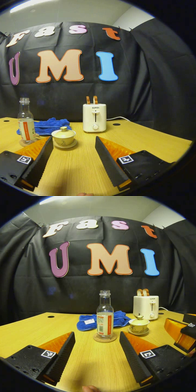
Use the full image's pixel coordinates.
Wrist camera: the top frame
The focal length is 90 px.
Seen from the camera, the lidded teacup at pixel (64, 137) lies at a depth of 24 centimeters.
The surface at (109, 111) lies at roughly 70 centimeters from the camera.
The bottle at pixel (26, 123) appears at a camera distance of 21 centimeters.
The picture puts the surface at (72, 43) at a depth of 62 centimeters.
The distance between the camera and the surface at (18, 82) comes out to 46 centimeters.
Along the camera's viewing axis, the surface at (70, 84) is 62 centimeters out.
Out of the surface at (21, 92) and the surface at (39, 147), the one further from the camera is the surface at (21, 92).
